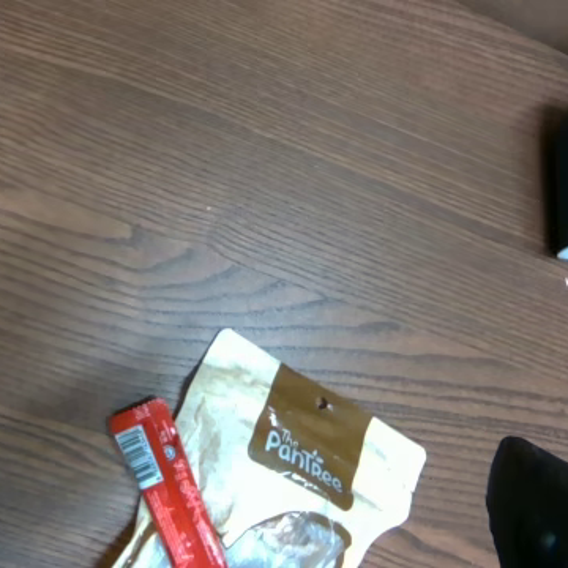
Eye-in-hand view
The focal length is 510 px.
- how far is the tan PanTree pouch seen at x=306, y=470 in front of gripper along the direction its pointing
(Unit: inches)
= 5.6
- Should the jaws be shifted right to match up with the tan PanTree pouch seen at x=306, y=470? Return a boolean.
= true
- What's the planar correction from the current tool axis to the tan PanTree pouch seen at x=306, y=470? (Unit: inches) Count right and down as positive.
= 2.2, 5.8
